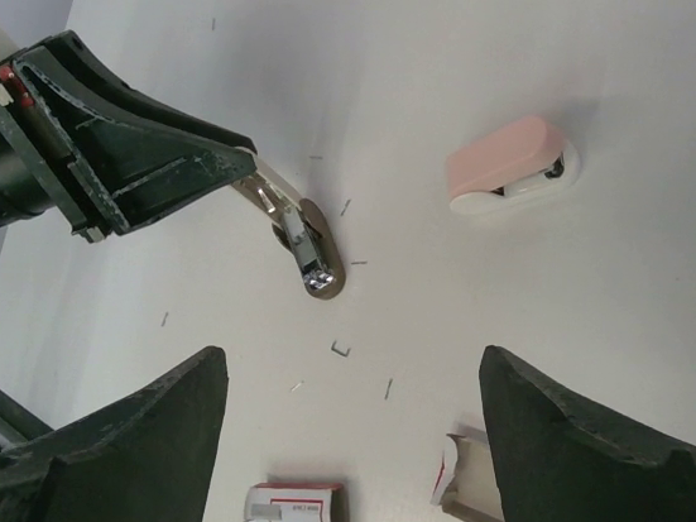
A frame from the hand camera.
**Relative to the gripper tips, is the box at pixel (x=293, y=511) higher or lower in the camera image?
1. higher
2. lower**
2.

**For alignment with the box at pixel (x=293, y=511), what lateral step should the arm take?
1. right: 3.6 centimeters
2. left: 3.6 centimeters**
2.

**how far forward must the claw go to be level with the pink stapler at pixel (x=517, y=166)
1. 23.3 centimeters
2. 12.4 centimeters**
2.

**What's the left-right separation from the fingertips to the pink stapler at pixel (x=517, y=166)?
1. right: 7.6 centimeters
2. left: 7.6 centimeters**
1.

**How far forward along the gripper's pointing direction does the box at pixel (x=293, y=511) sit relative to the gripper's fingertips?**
1.9 centimeters

